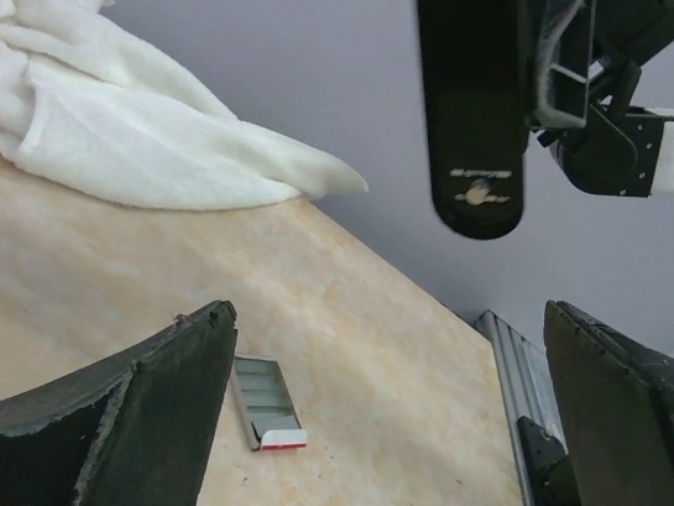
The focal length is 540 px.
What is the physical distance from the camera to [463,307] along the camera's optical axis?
799 mm

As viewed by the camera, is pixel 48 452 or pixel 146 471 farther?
pixel 146 471

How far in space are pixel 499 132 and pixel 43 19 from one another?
0.458m

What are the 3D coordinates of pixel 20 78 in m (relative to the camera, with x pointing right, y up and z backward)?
(-0.250, 0.139, -0.443)

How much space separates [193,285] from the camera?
423 mm

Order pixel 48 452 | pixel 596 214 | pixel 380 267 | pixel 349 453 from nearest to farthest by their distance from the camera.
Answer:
pixel 48 452 → pixel 349 453 → pixel 380 267 → pixel 596 214

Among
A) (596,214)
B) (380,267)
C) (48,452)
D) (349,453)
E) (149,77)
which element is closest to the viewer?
(48,452)

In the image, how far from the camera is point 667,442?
0.260ft

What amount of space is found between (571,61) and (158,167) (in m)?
0.335

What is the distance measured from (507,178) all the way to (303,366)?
28.7 centimetres

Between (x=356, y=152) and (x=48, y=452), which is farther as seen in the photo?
(x=356, y=152)

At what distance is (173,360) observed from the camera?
11.0cm

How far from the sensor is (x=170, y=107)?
531 mm

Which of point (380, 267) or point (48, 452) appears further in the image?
point (380, 267)

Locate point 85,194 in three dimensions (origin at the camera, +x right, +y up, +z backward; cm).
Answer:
(-18.7, 4.4, -41.8)

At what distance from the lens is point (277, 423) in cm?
36.4

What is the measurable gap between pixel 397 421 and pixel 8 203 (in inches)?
13.23

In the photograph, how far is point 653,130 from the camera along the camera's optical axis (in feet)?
1.117

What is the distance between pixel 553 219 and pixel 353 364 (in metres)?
0.400

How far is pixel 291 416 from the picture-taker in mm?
376

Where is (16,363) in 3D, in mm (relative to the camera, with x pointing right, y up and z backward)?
(-166, -57, -294)

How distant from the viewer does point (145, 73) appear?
1.748 feet

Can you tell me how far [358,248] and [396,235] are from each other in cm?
11.8
